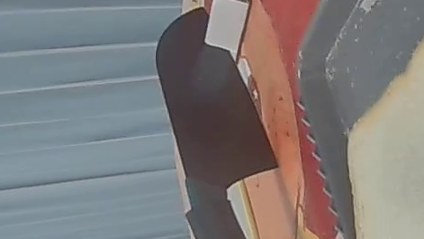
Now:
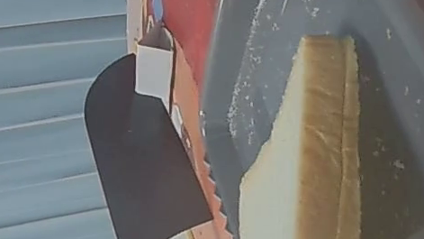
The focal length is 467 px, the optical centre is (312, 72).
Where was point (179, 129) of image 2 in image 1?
[247, 81]
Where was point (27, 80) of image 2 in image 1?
[69, 43]
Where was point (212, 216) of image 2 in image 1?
[279, 163]
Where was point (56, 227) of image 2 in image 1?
[83, 191]
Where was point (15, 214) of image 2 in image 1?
[45, 175]
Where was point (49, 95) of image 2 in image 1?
[89, 58]
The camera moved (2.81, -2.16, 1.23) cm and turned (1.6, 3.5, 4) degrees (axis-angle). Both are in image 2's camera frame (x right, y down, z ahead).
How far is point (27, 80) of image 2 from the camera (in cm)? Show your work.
In image 1: (69, 43)
Lens distortion: too large to triangulate
Depth ≈ 120.6 cm
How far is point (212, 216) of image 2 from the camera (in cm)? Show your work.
In image 1: (279, 163)
Lens distortion: too large to triangulate
Depth ≈ 29.7 cm
